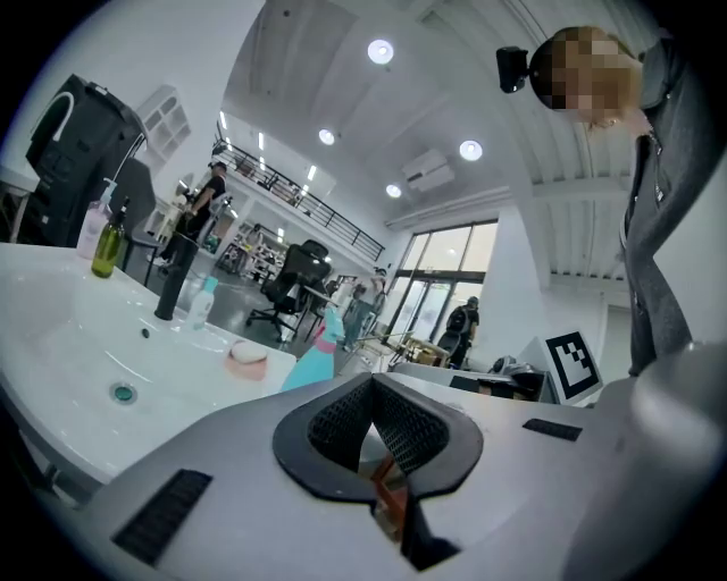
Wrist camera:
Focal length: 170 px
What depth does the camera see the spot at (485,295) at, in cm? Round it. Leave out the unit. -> 306
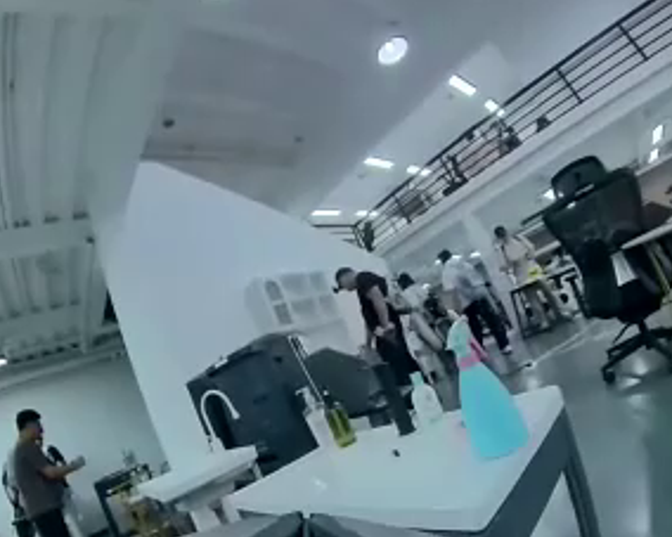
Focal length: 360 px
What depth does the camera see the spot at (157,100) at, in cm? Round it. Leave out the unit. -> 173
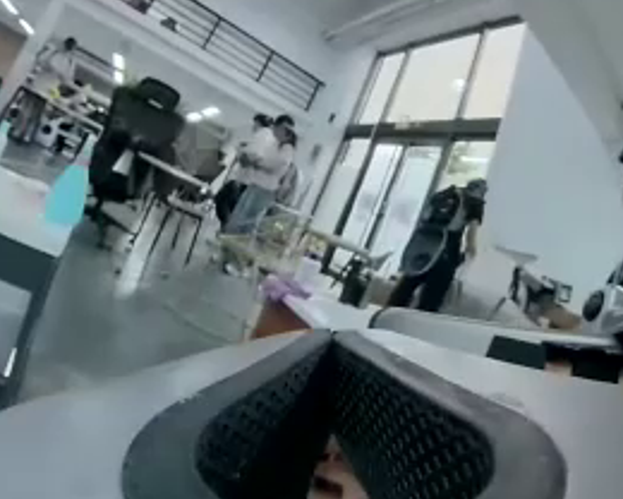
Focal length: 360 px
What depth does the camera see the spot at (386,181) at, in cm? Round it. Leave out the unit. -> 527
